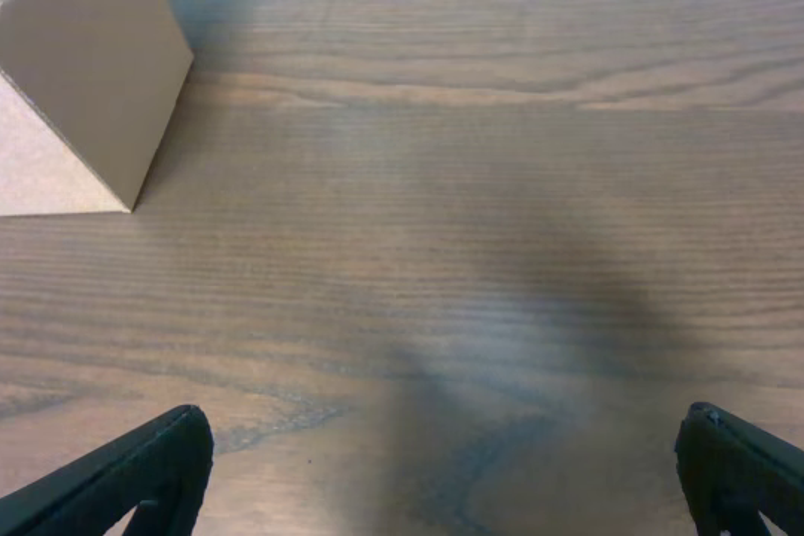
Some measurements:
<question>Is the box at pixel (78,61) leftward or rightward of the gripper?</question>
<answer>left</answer>
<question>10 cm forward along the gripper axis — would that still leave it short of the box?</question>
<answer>yes</answer>
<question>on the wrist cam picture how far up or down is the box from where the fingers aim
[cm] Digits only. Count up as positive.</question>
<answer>6.5</answer>
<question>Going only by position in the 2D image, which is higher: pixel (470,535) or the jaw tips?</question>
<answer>the jaw tips</answer>
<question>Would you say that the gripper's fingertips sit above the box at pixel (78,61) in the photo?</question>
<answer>no</answer>
